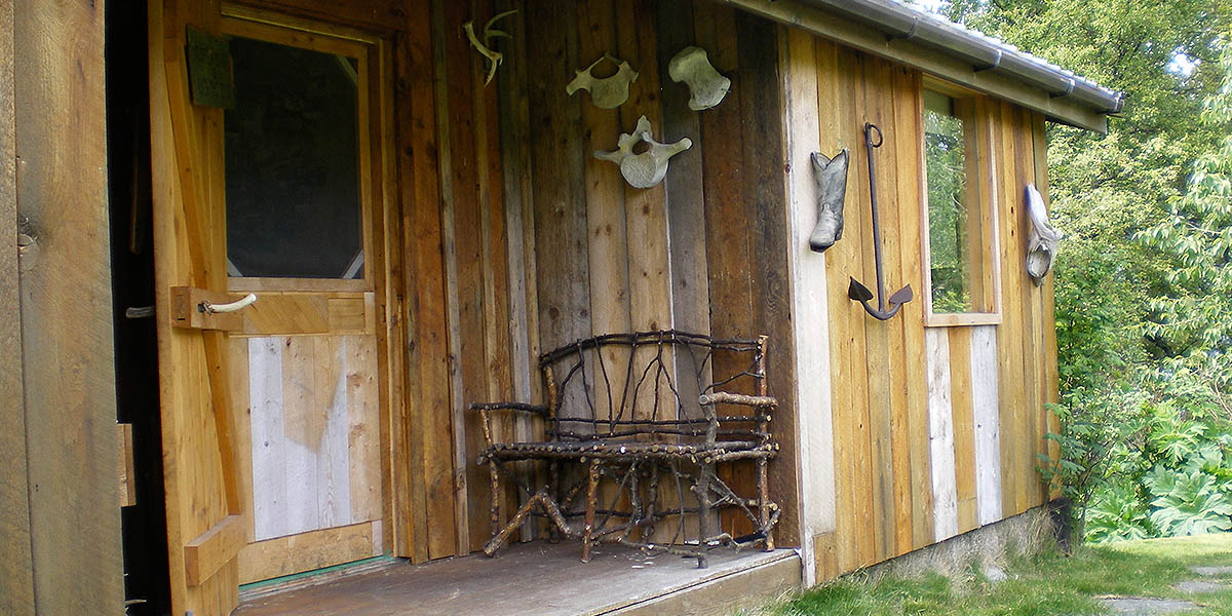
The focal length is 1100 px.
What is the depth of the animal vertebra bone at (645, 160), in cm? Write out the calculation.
Endpoints: (686, 137), (641, 189)
True size: about 26.6 cm
Size in the image = sqrt((686 - 641)^2 + (189 - 137)^2) = 69 px
Depth = focal length * true size / size in the image = 1100 * 26.6 / 69 = 424.1 cm
